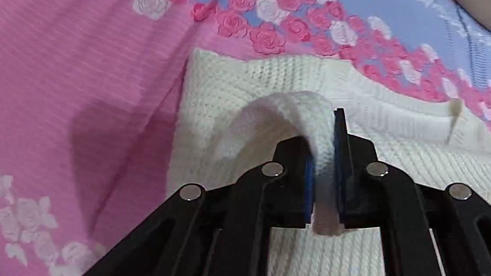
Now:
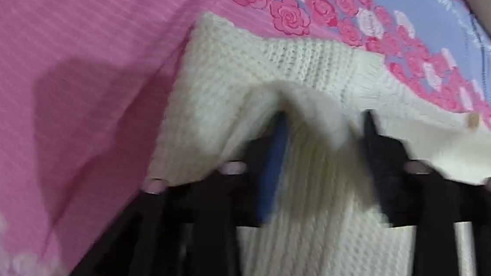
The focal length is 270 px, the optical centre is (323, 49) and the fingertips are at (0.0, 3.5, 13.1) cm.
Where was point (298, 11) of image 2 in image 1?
[274, 33]
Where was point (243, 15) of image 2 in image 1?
[228, 44]
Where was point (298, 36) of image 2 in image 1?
[275, 54]
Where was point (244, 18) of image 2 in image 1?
[229, 47]
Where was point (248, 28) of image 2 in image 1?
[232, 54]
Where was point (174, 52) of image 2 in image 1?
[177, 81]
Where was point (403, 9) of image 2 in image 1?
[378, 14]
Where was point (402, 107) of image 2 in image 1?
[376, 104]
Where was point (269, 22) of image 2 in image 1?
[250, 47]
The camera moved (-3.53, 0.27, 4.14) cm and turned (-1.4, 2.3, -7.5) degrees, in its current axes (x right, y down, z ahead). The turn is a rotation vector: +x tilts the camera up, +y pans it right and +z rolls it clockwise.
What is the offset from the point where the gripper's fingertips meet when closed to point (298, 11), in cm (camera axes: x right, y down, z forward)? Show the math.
Same point in image 1: (274, 33)
Lens distortion: small
Corrected for the turn = (274, 33) rotated by (1.4, -2.3, 7.5) degrees = (266, 19)
Disparity in x = 266 - 298 = -32 px
Pixels from centre = 266 - 323 = -57 px
Depth = (focal length * move right - pixels from centre * move ahead) / disparity = (270 * (-3.53) - (-57) * 4.14) / (-32) = (-953.1 - (-235.98)) / (-32) = -717.12 / (-32) = 22.4 cm
Right of the camera = (x - centre x) * depth / focal length = (298 - 323) * 22.4 / 270 = -2.1 cm
Down from the camera = (y - centre y) * depth / focal length = (11 - 49) * 22.4 / 270 = -3.2 cm
From the fingertips = (right, down, depth) - fingertips = (-2.1, -3.2, 22.4) - (0.0, 3.5, 13.1) = (-2.1, -6.7, 9.3) cm
Would closing now pinch that exact spot? no
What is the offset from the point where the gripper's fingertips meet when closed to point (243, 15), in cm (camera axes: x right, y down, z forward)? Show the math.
Same point in image 1: (228, 44)
Lens distortion: too large to triangulate
Estimated depth ≈ 18.2 cm
Right of the camera ≈ -5.6 cm
Down from the camera ≈ -2.3 cm
From the fingertips = (right, down, depth) - fingertips = (-5.6, -2.3, 18.2) - (0.0, 3.5, 13.1) = (-5.6, -5.8, 5.1) cm
Would closing now pinch that exact spot? no
